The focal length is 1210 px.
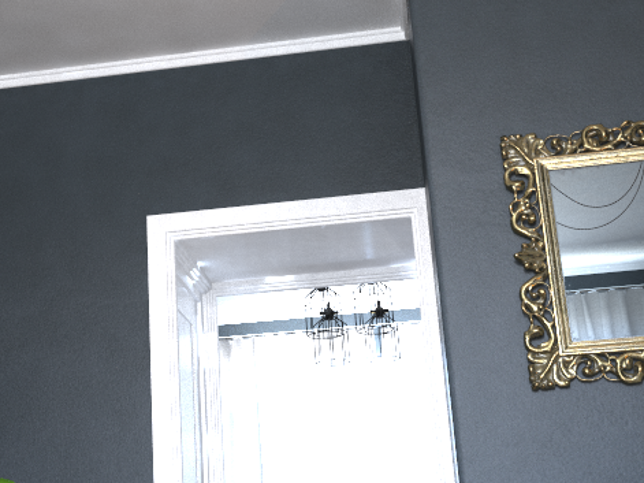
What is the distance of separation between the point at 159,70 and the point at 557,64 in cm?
200

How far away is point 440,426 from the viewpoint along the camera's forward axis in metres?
4.60

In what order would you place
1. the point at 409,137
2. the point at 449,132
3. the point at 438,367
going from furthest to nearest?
the point at 409,137, the point at 438,367, the point at 449,132

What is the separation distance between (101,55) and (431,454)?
4.97m

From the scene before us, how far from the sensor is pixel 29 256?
5000 mm

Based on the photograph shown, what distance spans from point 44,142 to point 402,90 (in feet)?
5.06

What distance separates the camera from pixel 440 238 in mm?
3661

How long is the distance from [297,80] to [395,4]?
1.71 feet

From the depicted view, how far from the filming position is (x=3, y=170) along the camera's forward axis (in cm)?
513

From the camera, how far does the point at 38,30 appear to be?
16.0 feet

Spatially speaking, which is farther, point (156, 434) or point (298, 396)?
point (298, 396)

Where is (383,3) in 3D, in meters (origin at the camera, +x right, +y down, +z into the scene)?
(0.24, -0.96, 4.89)

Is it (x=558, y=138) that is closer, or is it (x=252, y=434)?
(x=558, y=138)

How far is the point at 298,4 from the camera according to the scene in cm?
484

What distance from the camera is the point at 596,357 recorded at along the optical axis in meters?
3.49

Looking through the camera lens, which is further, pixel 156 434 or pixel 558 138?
pixel 156 434

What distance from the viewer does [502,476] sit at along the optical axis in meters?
3.45

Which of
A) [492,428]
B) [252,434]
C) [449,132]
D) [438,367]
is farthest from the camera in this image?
[252,434]

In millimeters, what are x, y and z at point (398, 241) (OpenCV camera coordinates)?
(334, -1, 5392)

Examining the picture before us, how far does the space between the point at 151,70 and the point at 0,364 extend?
4.60 feet

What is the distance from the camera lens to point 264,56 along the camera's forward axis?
515cm

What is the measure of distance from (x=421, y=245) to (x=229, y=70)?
3.73ft

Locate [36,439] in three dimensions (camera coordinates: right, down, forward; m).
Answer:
(-1.14, 0.79, 4.78)
